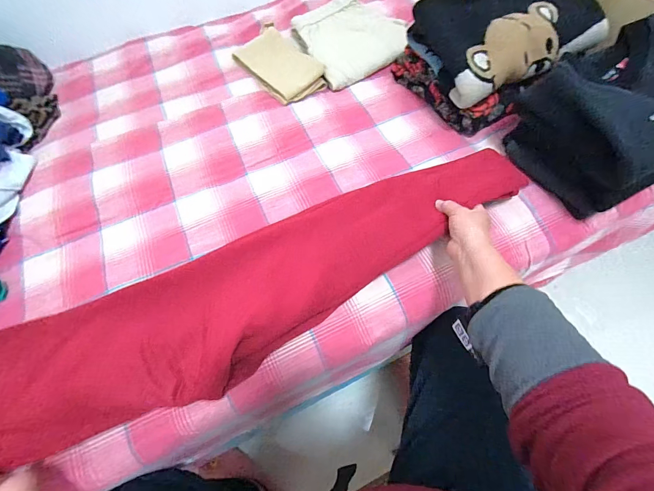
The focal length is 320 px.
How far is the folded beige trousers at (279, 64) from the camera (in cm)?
74.2
